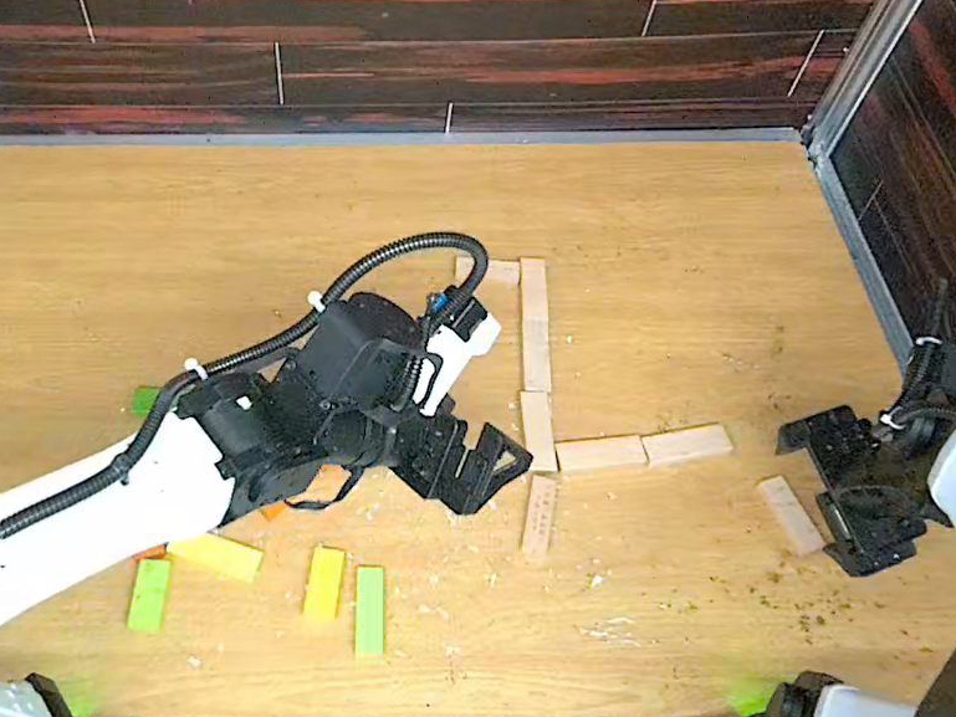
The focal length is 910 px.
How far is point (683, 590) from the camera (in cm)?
85.3
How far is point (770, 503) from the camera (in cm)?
89.2
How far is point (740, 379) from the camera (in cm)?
100.6
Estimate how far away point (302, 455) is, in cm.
56.7
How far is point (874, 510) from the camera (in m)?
0.733
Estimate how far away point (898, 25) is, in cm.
108.2
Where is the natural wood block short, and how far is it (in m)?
(579, 454), 0.910 m
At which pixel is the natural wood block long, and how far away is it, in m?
(533, 272), 1.066 m
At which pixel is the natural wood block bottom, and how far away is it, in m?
(540, 518), 0.883 m
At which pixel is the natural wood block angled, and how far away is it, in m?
(689, 442), 0.957 m
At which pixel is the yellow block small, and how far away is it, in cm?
(322, 602), 83.7 cm
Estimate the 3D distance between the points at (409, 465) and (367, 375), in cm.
11.7
